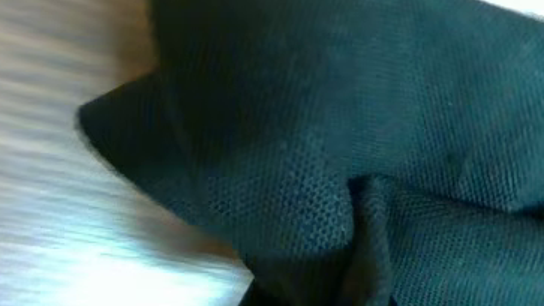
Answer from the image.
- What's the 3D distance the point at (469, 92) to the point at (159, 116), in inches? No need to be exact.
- About 2 inches
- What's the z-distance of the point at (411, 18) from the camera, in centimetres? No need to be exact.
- About 9 centimetres
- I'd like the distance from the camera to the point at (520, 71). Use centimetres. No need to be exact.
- About 9 centimetres
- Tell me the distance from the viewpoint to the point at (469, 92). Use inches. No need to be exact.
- About 4 inches
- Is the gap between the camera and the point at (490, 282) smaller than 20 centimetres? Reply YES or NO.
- YES
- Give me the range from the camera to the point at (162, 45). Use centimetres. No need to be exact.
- About 9 centimetres
